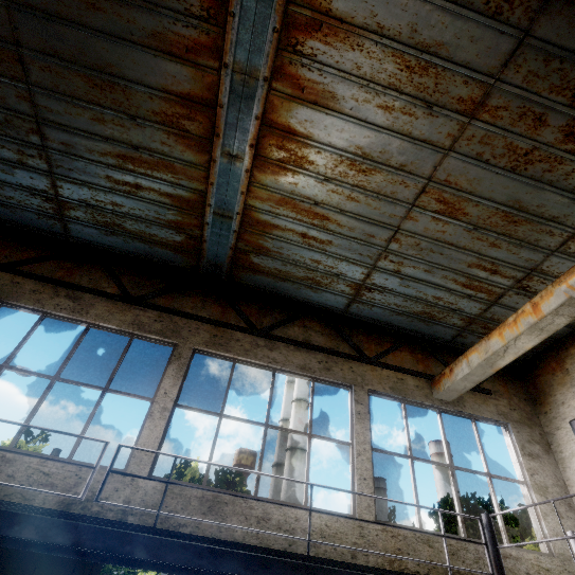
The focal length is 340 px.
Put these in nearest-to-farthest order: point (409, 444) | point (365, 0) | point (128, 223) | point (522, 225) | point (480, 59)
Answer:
point (365, 0), point (480, 59), point (522, 225), point (409, 444), point (128, 223)

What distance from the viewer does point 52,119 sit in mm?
6205

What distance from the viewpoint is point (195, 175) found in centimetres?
678

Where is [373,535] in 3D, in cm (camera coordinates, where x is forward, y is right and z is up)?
(593, 150, -436)

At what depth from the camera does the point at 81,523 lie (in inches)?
125

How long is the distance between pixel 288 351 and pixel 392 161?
4594 millimetres

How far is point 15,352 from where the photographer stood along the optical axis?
6.39 meters

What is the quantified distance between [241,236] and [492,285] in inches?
231

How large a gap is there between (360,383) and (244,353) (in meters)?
2.82

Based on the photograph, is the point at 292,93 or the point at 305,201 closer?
the point at 292,93

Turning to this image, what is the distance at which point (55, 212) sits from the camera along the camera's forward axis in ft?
25.4

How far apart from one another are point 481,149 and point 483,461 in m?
6.56

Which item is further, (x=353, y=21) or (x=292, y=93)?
(x=292, y=93)

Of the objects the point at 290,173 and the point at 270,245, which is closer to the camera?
the point at 290,173

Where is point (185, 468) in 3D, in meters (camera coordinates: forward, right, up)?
(20.26, -6.15, -10.93)

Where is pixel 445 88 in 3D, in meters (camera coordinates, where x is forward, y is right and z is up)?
(5.23, 2.40, 3.04)

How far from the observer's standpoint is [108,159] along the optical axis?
6.69 metres

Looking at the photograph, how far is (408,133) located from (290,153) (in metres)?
2.04

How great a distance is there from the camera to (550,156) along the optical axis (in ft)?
18.8

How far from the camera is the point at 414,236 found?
7.16 meters

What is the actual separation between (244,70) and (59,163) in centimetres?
428

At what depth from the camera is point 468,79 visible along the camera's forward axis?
16.8ft

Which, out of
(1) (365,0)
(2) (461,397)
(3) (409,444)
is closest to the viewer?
(1) (365,0)
